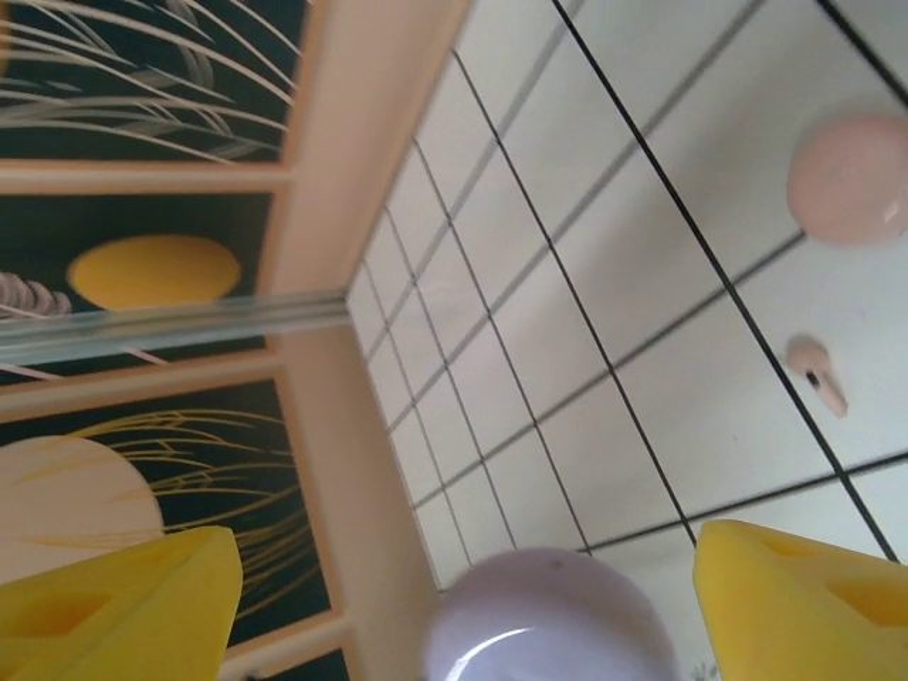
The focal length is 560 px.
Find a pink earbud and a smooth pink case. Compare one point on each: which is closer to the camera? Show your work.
Pink earbud: at (817, 376), depth: about 24.5 cm
Smooth pink case: at (849, 178), depth: about 21.4 cm
Compare the depths: 21.4 < 24.5
Closer: smooth pink case
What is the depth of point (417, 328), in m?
0.602
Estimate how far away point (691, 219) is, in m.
0.296
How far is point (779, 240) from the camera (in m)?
0.258
